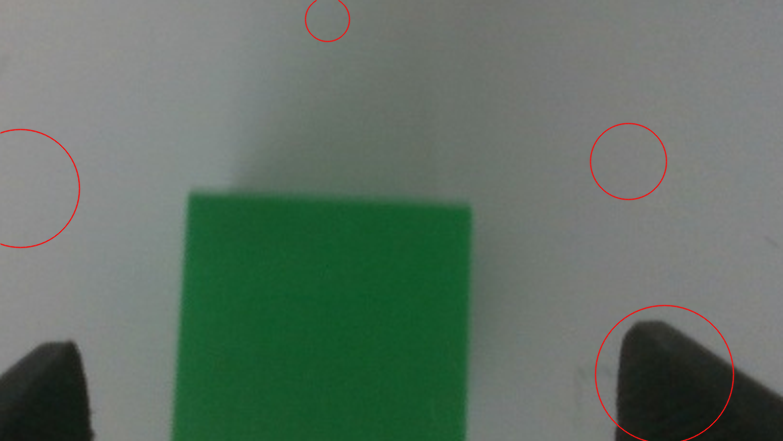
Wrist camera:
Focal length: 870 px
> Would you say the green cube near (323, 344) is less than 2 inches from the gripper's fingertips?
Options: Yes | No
Yes
